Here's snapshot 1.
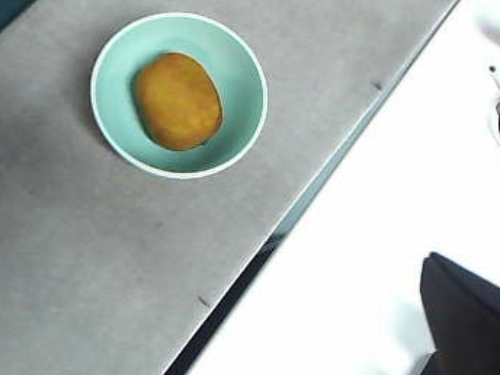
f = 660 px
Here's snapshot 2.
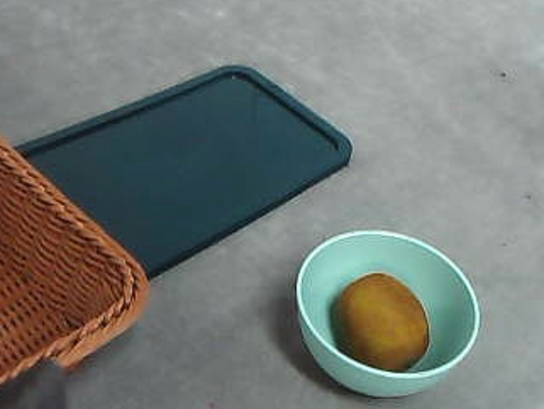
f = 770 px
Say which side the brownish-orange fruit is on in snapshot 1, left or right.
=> Left.
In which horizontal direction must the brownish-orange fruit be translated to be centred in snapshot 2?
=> Left.
